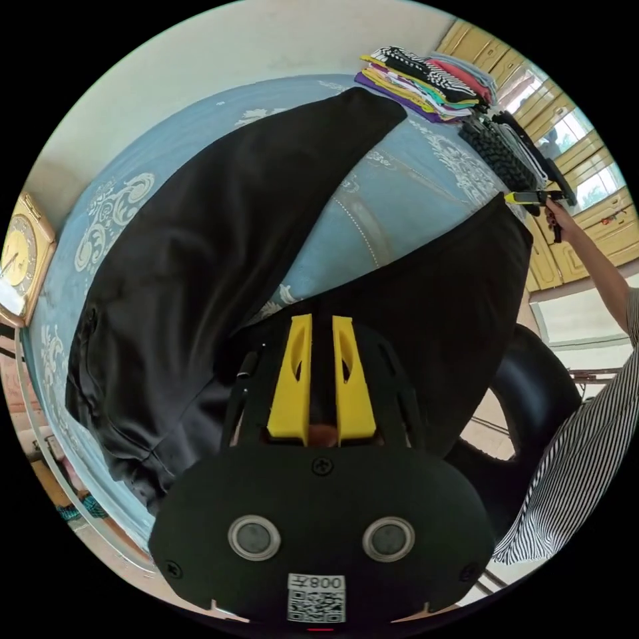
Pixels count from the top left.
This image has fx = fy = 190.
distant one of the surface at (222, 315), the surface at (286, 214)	surface at (286, 214)
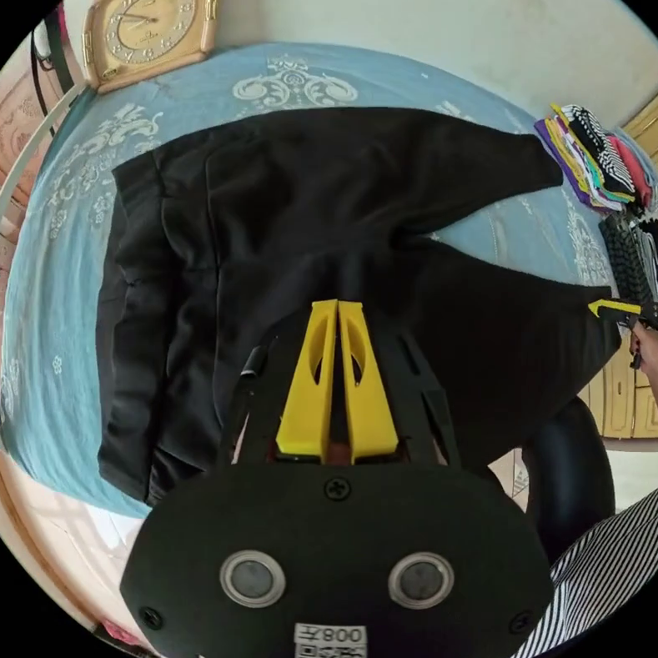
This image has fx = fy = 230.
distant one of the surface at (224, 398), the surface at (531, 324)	surface at (531, 324)
